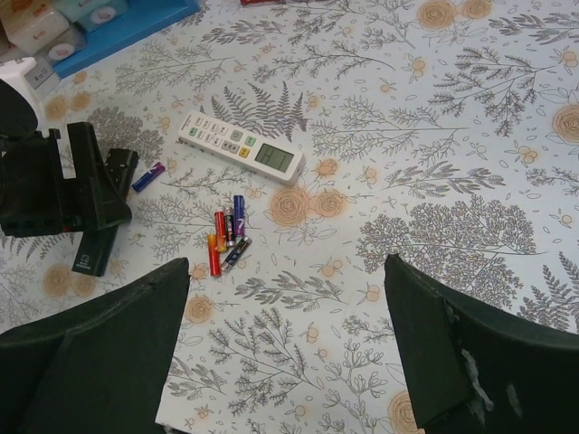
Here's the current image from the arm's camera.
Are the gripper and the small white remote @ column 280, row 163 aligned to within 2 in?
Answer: Nope
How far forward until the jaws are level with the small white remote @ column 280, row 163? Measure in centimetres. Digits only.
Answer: 19.7
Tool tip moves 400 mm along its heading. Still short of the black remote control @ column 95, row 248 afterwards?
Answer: Nope
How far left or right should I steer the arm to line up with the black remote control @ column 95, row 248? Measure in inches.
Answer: left: 8.5
